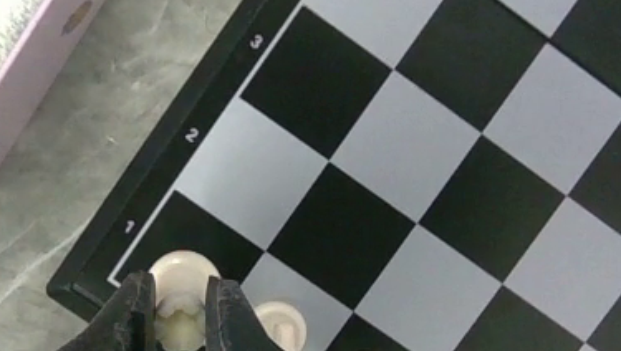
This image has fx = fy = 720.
Point 555,27 sits 21.7 cm from the camera.
The distance of point 529,196 from point 85,343 is about 15.1 cm.
In camera coordinates, point 537,211 has a depth of 22.0 cm.
The real-world distance between point 537,211 and point 555,27 is approximately 5.3 cm.
The straight-line distance between point 284,345 and point 207,40 is 9.3 cm.
Point 284,345 lies at roughly 20.3 cm from the camera.
Point 245,169 appears at a camera distance of 20.6 cm.
The range from the camera to point 85,343 is 10.6 cm.
